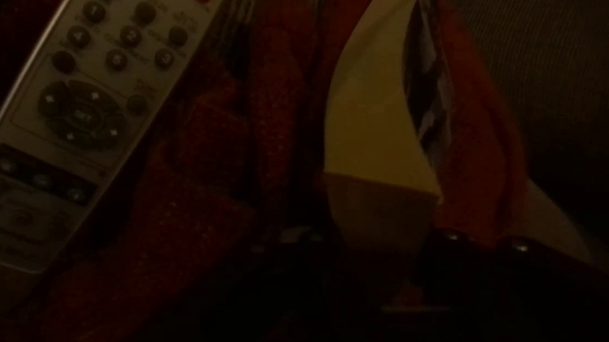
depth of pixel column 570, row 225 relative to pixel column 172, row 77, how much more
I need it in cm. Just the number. 35.9
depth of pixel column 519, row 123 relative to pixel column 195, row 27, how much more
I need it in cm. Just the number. 38.8
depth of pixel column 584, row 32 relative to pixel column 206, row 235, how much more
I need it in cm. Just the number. 36.2
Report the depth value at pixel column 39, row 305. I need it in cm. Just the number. 15.7
